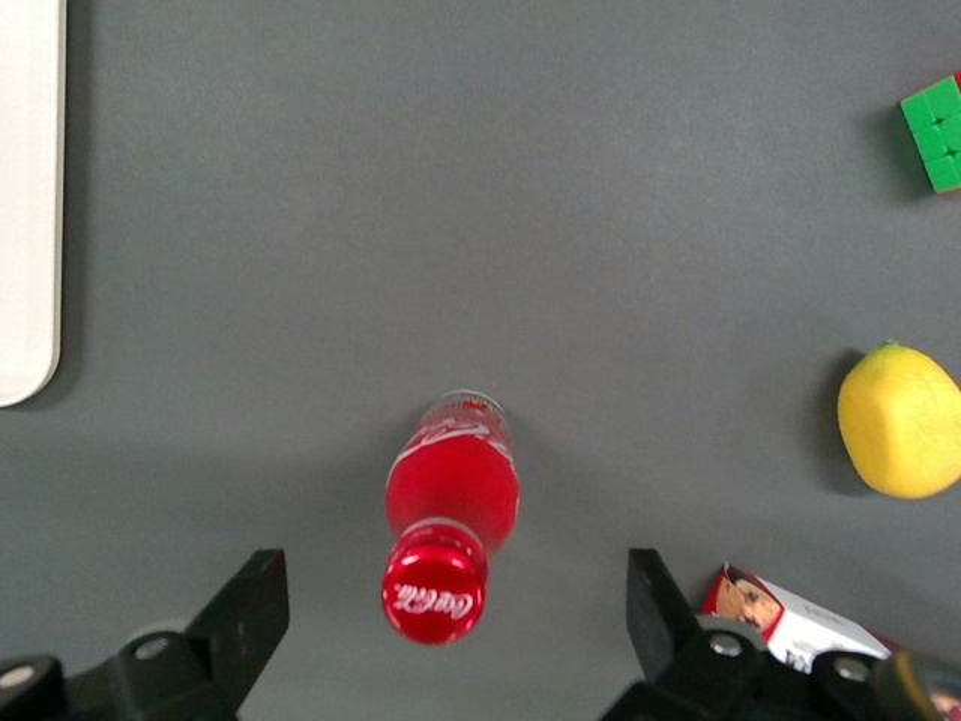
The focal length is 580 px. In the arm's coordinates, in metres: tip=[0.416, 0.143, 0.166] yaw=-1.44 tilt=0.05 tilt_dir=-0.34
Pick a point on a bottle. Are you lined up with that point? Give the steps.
Bottle: pixel (451, 497)
Spot straight below the gripper: (451, 551)
Offset right in the image ≈ -0.001 m
Offset up in the image ≈ 0.004 m
Image right, in the arm's axes = (cos(yaw), sin(yaw)) = (cos(-1.44), sin(-1.44)) = (0.130, -0.991)
Image up, in the arm's axes = (-sin(yaw), cos(yaw)) = (0.991, 0.130)
Move = offset right × image right + offset up × image up = -0.001 × (0.130, -0.991) + 0.004 × (0.991, 0.130) = (0.004, 0.002) m
Goal = tip + move = (0.416, 0.143) + (0.004, 0.002) = (0.420, 0.145) m
Distance to move = √(0.004² + 0.002²) = 0.004 m
Lined up (within 0.02 m)? 0.004 < 0.02, so yes
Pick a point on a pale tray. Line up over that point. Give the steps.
Pale tray: pixel (27, 194)
Spot straight below the gripper: (451, 551)
Offset right in the image ≈ -0.231 m
Offset up in the image ≈ 0.133 m
Image right, in the arm's axes = (cos(yaw), sin(yaw)) = (cos(-1.44), sin(-1.44)) = (0.130, -0.991)
Image up, in the arm's axes = (-sin(yaw), cos(yaw)) = (0.991, 0.130)
Move = offset right × image right + offset up × image up = -0.231 × (0.130, -0.991) + 0.133 × (0.991, 0.130) = (0.102, 0.246) m
Goal = tip + move = (0.416, 0.143) + (0.102, 0.246) = (0.518, 0.389) m
Distance to move = √(0.102² + 0.246²) = 0.266 m
Lined up already (within 0.02 m)? 0.266 ≥ 0.02, so no
